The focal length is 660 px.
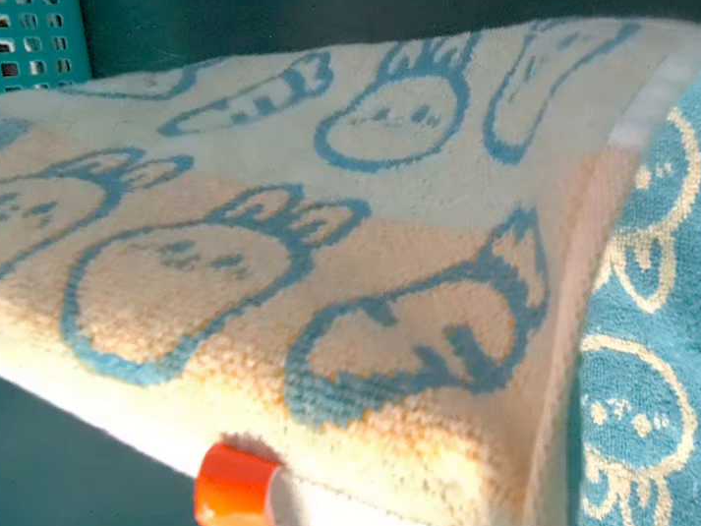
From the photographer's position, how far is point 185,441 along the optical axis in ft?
0.415

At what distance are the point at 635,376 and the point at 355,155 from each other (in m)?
0.115

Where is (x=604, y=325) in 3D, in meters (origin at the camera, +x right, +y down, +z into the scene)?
(0.083, 0.019, 0.205)

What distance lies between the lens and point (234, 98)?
0.214 m

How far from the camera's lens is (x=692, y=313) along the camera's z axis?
0.183 meters

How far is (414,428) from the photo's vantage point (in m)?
0.096

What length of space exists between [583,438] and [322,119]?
13.4 cm

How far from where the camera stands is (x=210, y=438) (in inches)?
4.80

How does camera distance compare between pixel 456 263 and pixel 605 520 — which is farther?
pixel 605 520

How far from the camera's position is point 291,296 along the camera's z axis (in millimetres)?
125

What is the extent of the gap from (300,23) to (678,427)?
20.0 centimetres

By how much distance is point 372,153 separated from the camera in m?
0.162

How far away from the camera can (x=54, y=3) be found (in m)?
0.365

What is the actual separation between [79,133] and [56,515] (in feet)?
1.599

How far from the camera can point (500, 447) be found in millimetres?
88

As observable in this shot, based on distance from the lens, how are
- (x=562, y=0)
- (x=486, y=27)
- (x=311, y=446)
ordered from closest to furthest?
(x=311, y=446), (x=562, y=0), (x=486, y=27)

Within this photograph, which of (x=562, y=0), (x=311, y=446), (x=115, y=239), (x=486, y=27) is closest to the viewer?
(x=311, y=446)

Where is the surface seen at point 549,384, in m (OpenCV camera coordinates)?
(0.029, 0.016, 0.092)

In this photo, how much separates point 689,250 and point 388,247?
0.340 feet

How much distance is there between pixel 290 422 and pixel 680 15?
0.143m

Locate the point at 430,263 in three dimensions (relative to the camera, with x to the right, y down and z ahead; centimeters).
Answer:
(1.6, 0.0, 12.1)

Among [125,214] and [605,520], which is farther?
[605,520]

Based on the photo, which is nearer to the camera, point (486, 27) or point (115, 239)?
point (115, 239)
